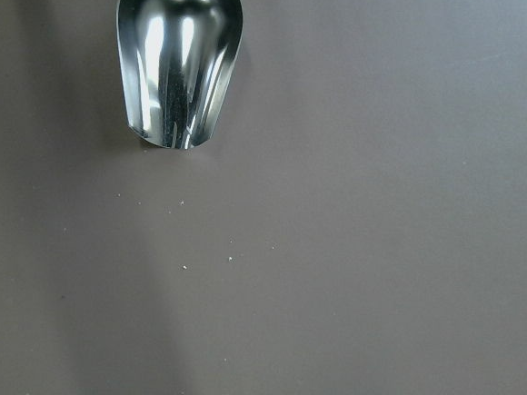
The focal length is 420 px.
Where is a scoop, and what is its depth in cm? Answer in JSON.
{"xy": [180, 50], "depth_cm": 33.4}
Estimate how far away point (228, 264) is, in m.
0.361
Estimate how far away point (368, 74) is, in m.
0.364
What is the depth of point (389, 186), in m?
0.365
